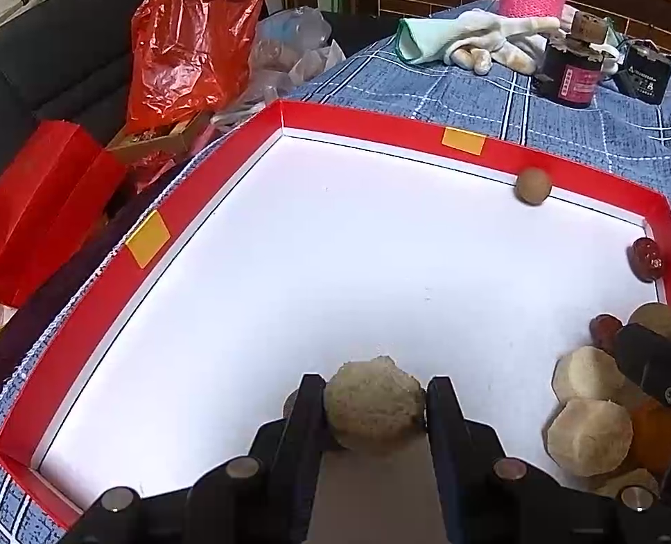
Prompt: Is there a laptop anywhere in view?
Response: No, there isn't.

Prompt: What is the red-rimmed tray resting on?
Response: The tray is on a blue patterned cloth.

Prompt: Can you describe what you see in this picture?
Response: My black gripper holds a rough, round, beige item over a white tray with a red rim, with more dried foods at the right and bags, jars and gloves in the background.

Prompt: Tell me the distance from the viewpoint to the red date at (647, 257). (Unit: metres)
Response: 0.186

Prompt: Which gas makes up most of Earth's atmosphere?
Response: Nitrogen

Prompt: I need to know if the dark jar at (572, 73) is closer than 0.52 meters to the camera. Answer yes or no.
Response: yes

